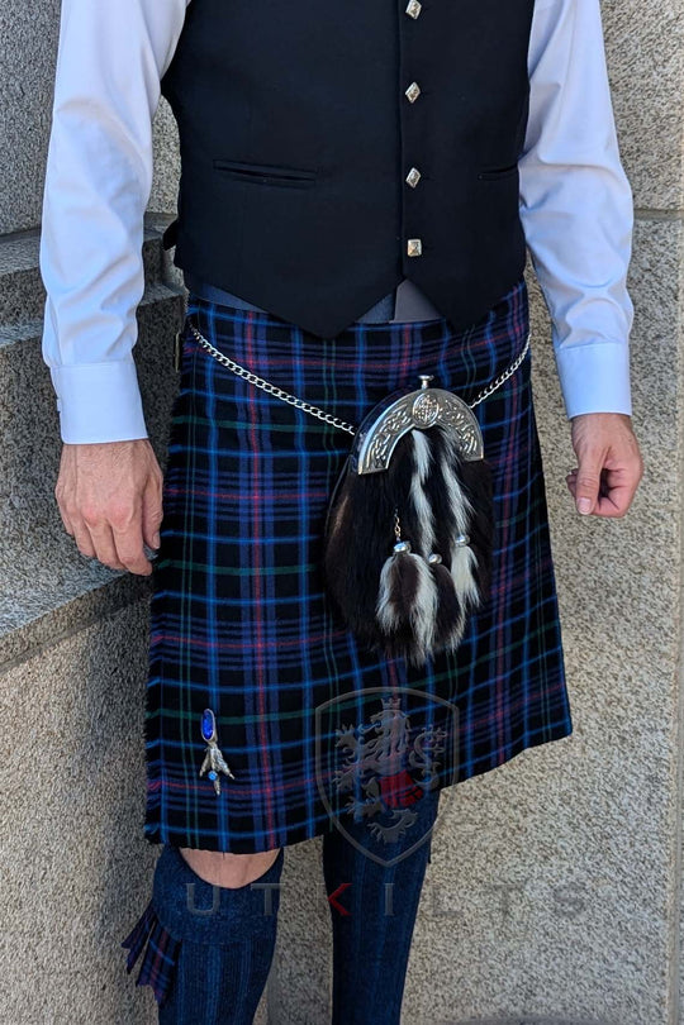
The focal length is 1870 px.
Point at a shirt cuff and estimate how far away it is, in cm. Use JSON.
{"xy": [99, 403], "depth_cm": 196.9}
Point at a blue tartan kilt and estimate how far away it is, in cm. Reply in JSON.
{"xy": [281, 605], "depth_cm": 209.0}
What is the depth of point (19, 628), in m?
2.09
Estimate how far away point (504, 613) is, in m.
2.29
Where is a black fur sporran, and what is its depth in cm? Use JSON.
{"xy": [411, 525], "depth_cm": 208.4}
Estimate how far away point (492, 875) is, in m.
2.75
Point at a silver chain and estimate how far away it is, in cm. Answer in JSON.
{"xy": [317, 410], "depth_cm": 206.2}
